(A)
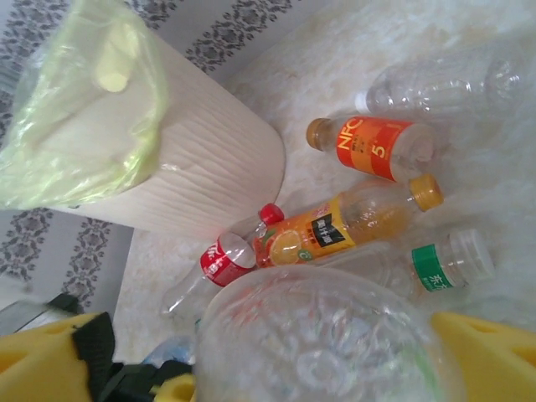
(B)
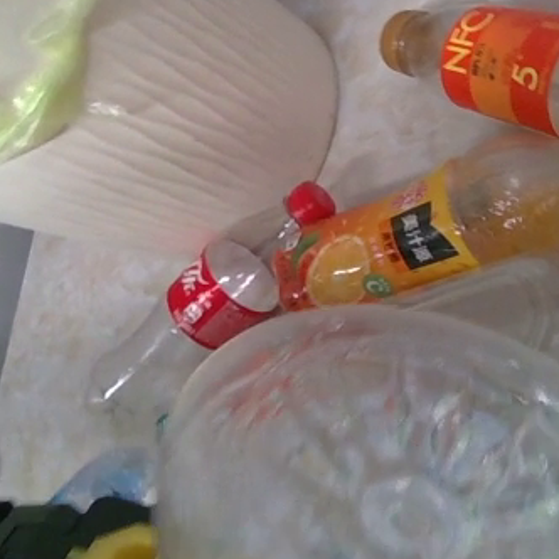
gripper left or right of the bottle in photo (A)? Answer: Left
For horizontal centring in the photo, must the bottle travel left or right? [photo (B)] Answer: Left
